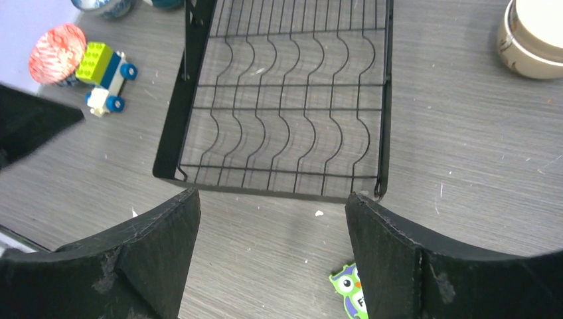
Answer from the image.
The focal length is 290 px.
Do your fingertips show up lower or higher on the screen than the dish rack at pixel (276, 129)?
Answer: lower
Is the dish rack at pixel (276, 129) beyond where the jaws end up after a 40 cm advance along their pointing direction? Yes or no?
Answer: no
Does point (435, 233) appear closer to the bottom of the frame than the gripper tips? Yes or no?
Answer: yes
